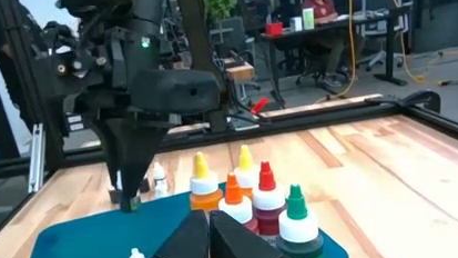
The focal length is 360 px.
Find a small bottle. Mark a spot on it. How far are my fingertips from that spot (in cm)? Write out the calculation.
Where the fingertips would meet: at (214, 232), depth ~ 10.9 cm
Small bottle: at (299, 241), depth ~ 25.7 cm
Forward = object depth - fingertip depth = 25.7 - 10.9 = 14.8 cm
Right of the fingertips ~ 7.6 cm
Down from the fingertips ~ 3.2 cm
Total distance = sqrt(forward**2 + right**2 + down**2) = sqrt(14.8**2 + 7.6**2 + 3.2**2) = 16.9 cm
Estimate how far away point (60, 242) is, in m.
0.407
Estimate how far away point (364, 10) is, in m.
3.787
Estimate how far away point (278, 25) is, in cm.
361.7
